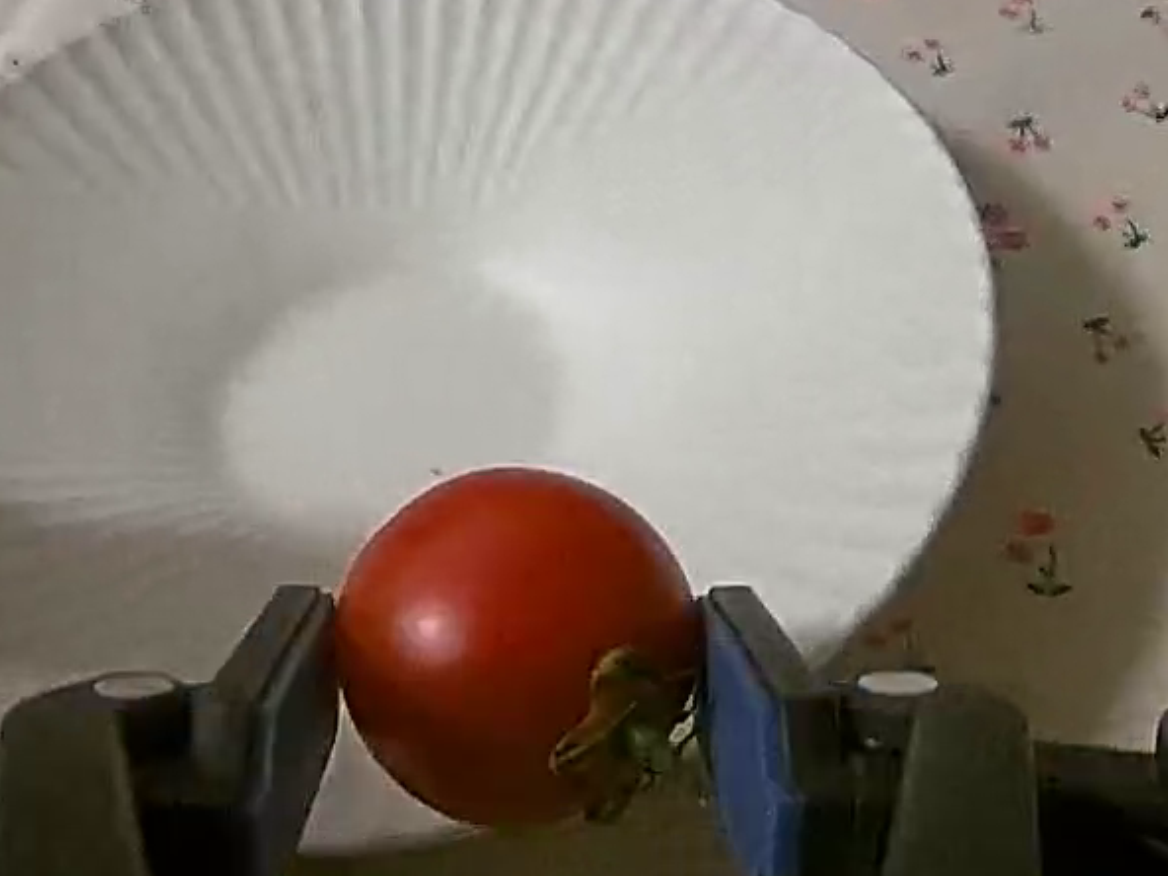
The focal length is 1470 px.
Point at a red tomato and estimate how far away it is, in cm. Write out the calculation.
Pixel: (486, 604)
Opposite edges: (418, 796), (604, 491)
Size in pixels = √((604 − 418)² + (796 − 491)²) = 357 px
Actual size ≈ 3.4 cm
Depth = focal length × actual size ÷ size in pixels = 1470 × 3.4 ÷ 357 = 14.0 cm
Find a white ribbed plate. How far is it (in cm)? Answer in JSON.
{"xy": [332, 231], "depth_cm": 30.3}
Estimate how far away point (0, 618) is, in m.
0.222
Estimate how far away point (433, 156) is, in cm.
30.8
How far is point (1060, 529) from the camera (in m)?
0.251
